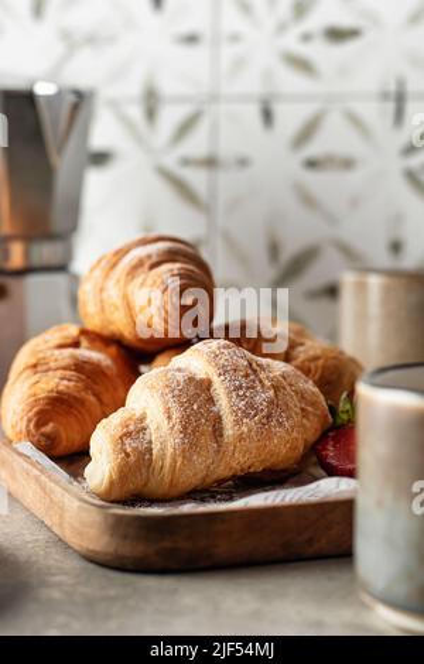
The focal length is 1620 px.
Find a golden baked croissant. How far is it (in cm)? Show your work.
Location: (204, 425)
Endpoints: (88, 465), (317, 389)
Size in pixels = sqrt((317 - 88)^2 + (465 - 389)^2) = 241 px
True size ≈ 12.7 cm
Depth = focal length * true size / size in pixels = 1620 * 12.7 / 241 = 85.4 cm
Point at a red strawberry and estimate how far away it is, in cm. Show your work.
Location: (338, 451)
Endpoints: (337, 475), (339, 427)
Size in pixels = sqrt((339 - 337)^2 + (475 - 427)^2) = 48 px
True size ≈ 2.7 cm
Depth = focal length * true size / size in pixels = 1620 * 2.7 / 48 = 91.1 cm
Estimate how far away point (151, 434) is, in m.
0.85
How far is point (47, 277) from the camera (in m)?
1.32
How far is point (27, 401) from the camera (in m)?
0.95
